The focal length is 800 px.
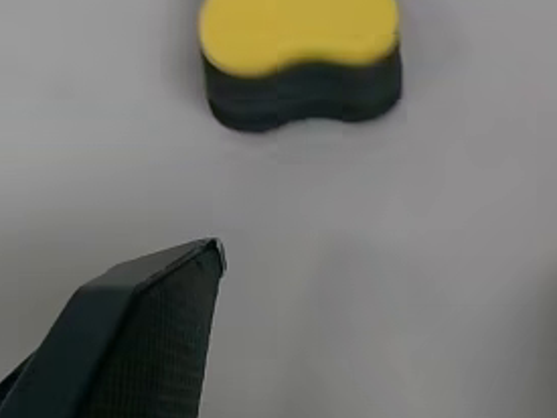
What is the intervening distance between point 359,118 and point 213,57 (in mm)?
29

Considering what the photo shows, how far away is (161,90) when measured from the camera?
15.9cm

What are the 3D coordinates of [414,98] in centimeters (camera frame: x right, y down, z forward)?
(2.7, -2.2, 15.4)

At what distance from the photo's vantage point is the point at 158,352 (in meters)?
0.082

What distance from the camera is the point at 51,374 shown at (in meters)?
0.070

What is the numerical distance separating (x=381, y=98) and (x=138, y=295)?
0.081m

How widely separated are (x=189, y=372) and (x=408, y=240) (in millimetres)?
57

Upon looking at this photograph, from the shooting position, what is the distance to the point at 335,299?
0.437 feet

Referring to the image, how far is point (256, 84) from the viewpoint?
143 mm

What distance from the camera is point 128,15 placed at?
0.556 feet

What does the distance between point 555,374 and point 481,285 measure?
19 millimetres

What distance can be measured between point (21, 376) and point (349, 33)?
9.2 cm

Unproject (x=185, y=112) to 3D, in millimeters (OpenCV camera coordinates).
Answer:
(-17, -18, 157)

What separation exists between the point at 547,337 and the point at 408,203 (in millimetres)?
34

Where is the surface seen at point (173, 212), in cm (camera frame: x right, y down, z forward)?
(-1.8, 0.0, 14.6)

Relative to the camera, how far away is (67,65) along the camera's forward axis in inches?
6.45

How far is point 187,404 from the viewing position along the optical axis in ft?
0.302

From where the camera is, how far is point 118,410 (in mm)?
72
